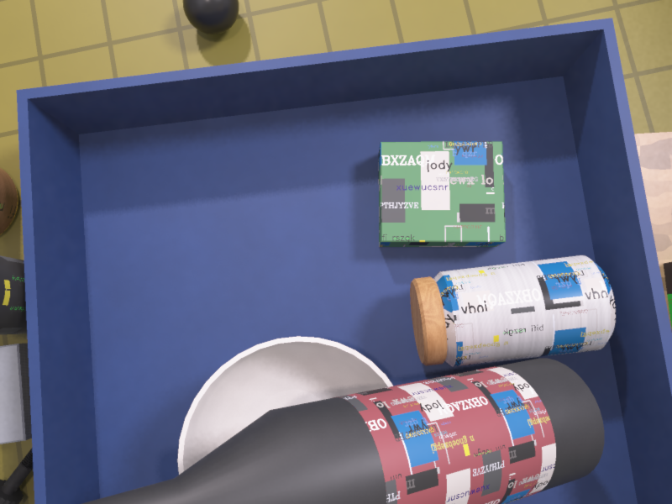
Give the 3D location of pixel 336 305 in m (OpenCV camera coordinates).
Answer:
(0.000, 0.040, 0.428)

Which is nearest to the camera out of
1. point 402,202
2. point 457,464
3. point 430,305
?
point 457,464

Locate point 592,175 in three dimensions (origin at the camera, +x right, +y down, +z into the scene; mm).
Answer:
(188, -56, 415)

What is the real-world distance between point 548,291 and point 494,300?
35mm

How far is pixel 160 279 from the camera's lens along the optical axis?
43.4cm

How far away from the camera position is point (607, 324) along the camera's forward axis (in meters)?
0.360

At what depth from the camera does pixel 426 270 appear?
1.408 ft

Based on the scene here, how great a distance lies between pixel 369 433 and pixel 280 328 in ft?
0.552

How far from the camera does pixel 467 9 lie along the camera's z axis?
1.501 ft

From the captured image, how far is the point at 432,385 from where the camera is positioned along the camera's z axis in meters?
0.313

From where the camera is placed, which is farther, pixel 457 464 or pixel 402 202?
pixel 402 202

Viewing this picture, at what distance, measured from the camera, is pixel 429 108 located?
0.445 m

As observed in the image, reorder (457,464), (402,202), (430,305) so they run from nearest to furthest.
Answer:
(457,464), (430,305), (402,202)

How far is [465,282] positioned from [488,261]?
67 mm

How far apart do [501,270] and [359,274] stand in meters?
0.107

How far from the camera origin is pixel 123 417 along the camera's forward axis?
16.59 inches

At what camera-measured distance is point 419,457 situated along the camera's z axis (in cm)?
27.3

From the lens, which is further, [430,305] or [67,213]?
[67,213]

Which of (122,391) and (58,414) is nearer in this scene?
(58,414)

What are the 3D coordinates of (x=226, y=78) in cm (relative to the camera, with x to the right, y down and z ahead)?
(-7.4, -11.7, 38.2)

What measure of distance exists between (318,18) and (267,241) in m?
0.188

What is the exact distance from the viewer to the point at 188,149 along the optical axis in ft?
1.463

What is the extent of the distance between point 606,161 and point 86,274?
38.9 cm
